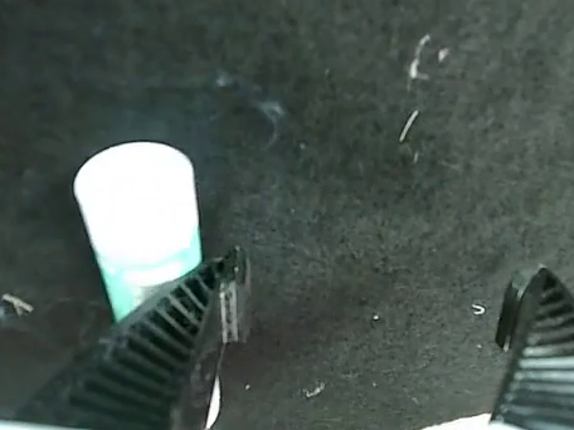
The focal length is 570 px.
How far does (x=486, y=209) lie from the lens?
15.1 cm

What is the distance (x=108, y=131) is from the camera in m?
0.121

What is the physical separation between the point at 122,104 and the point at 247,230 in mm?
47

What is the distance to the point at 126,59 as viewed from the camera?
0.111 meters

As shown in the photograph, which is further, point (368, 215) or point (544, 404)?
point (368, 215)

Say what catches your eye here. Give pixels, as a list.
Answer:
- glue stick (139,218)

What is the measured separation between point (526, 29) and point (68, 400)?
0.109 metres

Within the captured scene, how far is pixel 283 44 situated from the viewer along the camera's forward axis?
112 millimetres

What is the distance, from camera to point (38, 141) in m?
0.121

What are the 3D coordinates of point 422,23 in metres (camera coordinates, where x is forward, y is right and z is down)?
(0.113, 0.027, -0.038)

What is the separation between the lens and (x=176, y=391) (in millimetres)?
95

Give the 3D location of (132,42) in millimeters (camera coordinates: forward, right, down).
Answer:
(108, -30, -34)

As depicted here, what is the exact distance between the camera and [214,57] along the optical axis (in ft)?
0.369

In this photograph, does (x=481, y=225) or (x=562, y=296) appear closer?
(x=562, y=296)

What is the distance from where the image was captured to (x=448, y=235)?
6.14 inches

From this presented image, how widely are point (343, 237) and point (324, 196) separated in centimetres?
1.6
